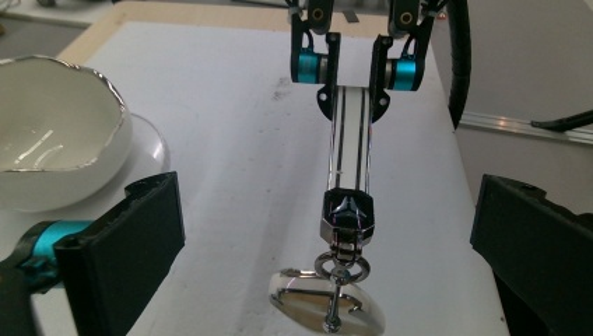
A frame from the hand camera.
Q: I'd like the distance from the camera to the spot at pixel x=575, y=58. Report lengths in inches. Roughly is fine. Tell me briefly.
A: Along the camera's viewing axis, the spot at pixel x=575, y=58 is 59 in out.
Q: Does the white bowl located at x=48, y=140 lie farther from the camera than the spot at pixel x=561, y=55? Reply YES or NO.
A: NO
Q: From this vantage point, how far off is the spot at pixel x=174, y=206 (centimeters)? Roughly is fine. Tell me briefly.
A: The camera sees the spot at pixel x=174, y=206 at a depth of 9 cm.
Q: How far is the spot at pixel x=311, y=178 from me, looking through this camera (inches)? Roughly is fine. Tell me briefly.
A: From the viewpoint of this photo, the spot at pixel x=311, y=178 is 12 in away.
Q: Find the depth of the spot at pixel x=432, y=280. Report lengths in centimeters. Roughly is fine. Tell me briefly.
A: The spot at pixel x=432, y=280 has a depth from the camera of 25 cm.
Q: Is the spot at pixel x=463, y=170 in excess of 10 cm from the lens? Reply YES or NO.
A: YES
